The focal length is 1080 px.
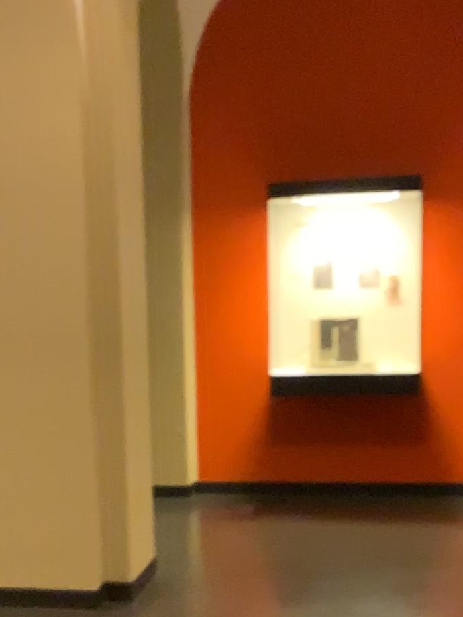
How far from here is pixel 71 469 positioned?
4.87 meters

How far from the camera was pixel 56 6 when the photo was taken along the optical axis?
4700 millimetres

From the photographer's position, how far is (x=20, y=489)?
15.8 ft

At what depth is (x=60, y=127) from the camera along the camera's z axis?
4.82 meters

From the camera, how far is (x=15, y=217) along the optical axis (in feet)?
15.6

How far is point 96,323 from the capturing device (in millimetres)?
4891

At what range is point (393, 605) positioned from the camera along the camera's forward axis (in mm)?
4702
